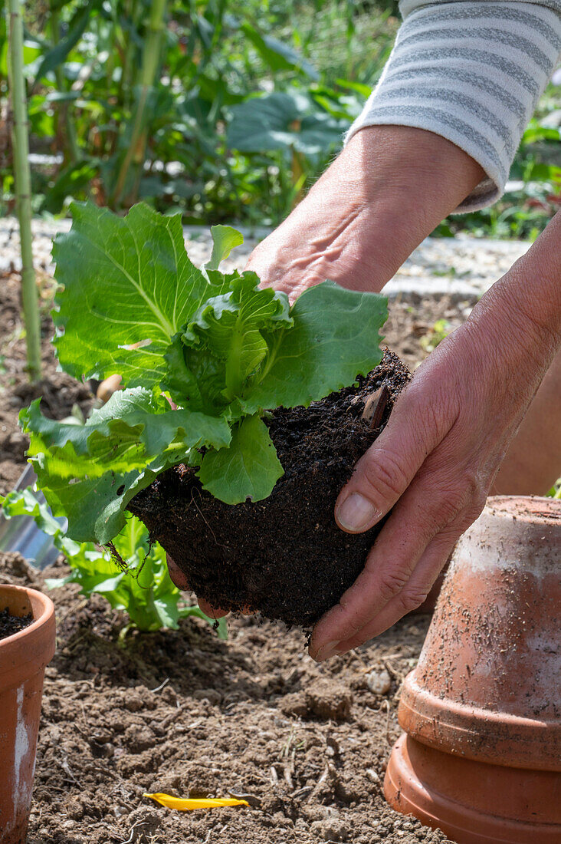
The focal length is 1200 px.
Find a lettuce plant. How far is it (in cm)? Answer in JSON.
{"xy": [182, 365], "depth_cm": 46.4}
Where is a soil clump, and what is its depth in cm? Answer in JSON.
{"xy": [283, 524], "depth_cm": 47.2}
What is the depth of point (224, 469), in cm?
45.7
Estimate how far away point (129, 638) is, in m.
0.685
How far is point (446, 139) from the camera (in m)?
0.595
